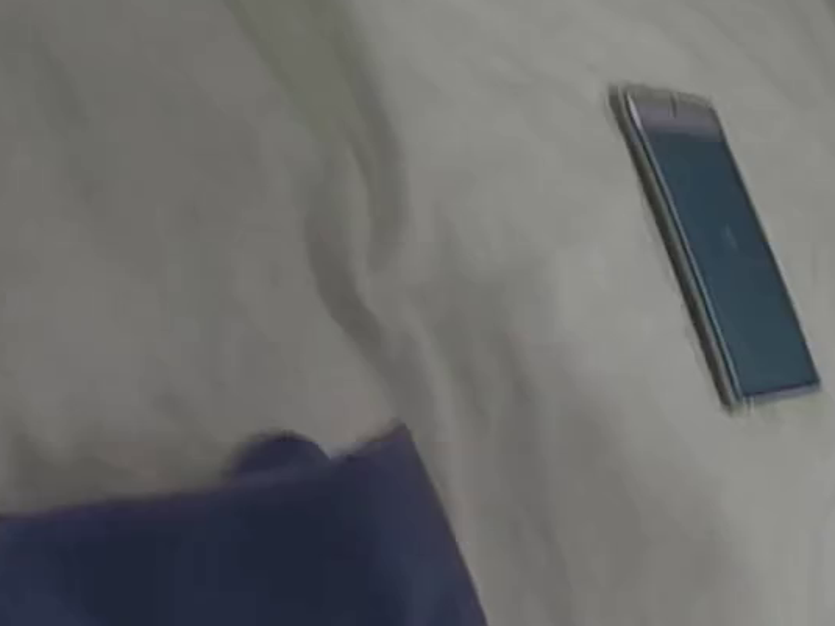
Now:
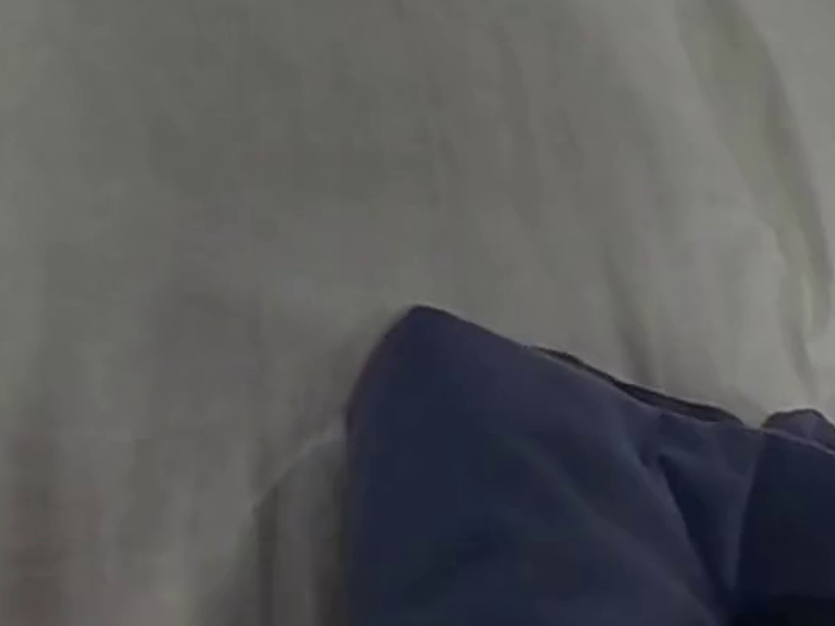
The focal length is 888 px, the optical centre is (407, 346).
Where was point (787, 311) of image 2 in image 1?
[321, 236]
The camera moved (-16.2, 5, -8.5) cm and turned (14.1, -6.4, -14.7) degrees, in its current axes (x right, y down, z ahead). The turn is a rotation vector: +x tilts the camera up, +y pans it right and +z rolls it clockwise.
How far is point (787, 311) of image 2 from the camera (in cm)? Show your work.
Match in image 1: (321, 236)
Lens distortion: too large to triangulate
Depth by eye ≈ 36.4 cm
